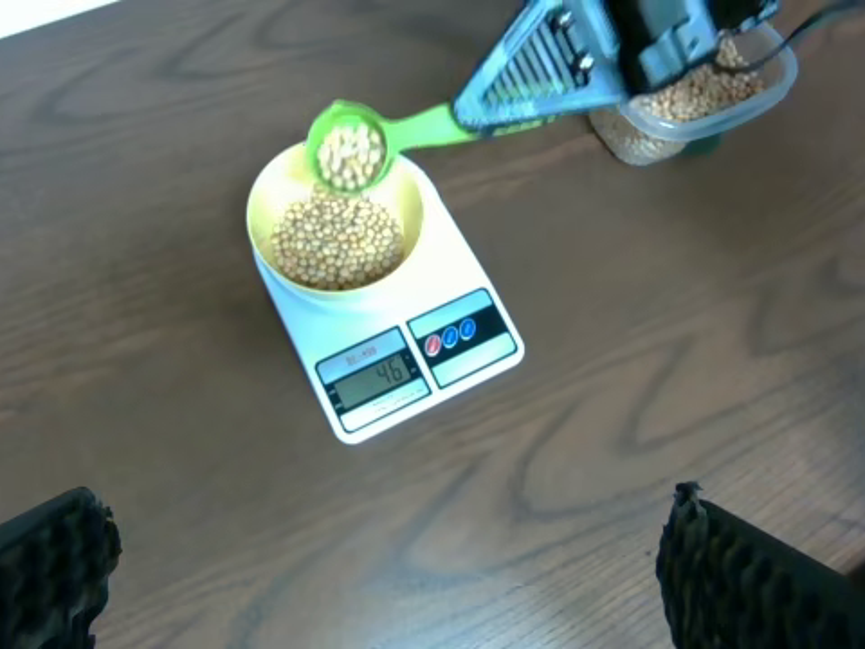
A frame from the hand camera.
(1) Find the depth of the scale seen at (388, 361). [inches] Format: JSON
Solution: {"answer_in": 16.5}
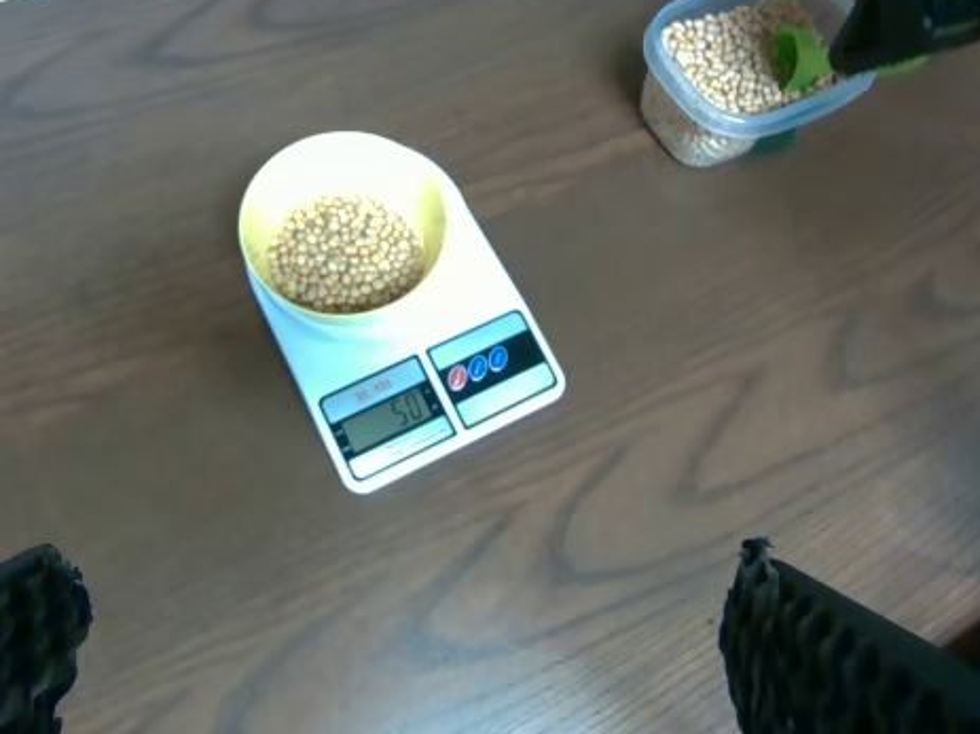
(2) Find the depth of the scale seen at (428, 388). [inches] Format: JSON
Solution: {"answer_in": 16.6}
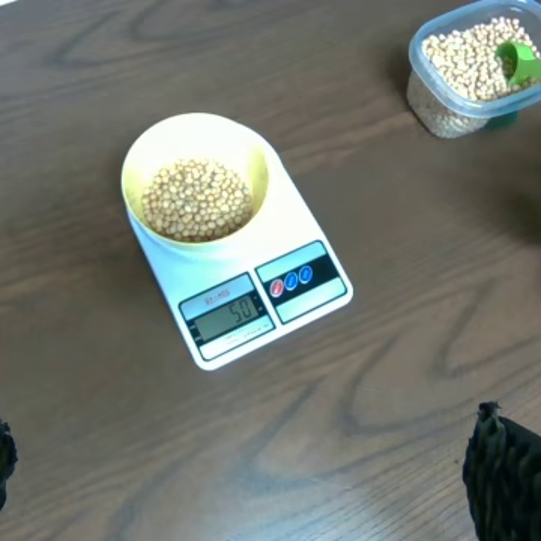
(3) Find the depth of the bowl seen at (139, 173). [inches] Format: JSON
Solution: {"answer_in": 15.9}
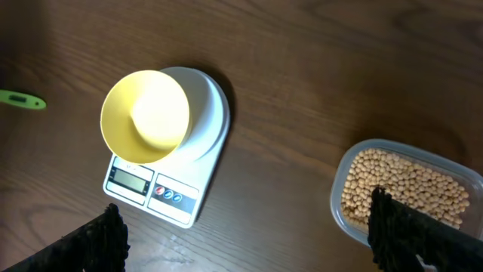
(4) Find the depth of the white scale seen at (189, 198). [inches] Format: JSON
Solution: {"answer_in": 13.7}
